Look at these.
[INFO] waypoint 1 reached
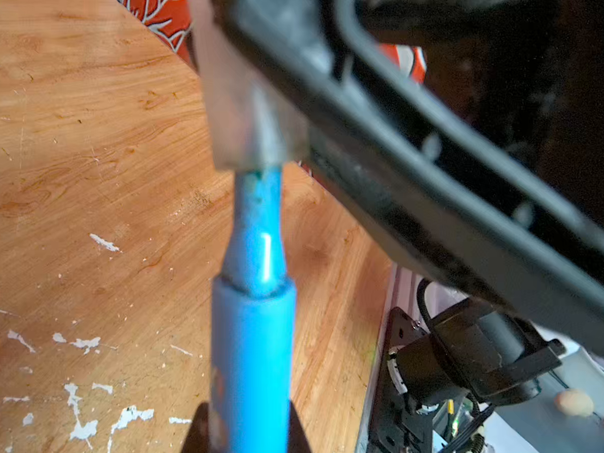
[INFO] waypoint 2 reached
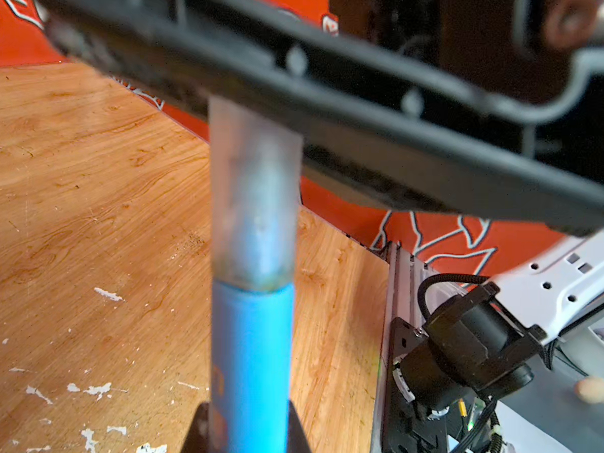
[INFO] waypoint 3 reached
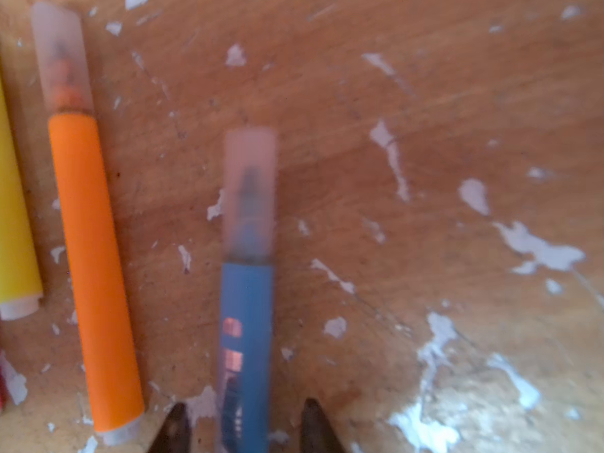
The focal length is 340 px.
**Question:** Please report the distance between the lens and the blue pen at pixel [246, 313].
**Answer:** 3.8 in

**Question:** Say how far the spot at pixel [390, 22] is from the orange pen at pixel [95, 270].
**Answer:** 4.5 in

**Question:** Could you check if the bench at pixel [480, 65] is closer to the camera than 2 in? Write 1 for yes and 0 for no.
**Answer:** 0

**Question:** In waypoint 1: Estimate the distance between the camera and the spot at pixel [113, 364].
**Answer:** 9.3 in

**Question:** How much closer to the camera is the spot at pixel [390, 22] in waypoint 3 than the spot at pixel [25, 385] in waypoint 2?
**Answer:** 4.6 in

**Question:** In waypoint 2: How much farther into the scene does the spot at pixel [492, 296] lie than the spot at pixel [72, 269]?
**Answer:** 2.0 in

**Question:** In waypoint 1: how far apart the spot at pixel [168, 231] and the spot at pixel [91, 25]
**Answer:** 14.9 in

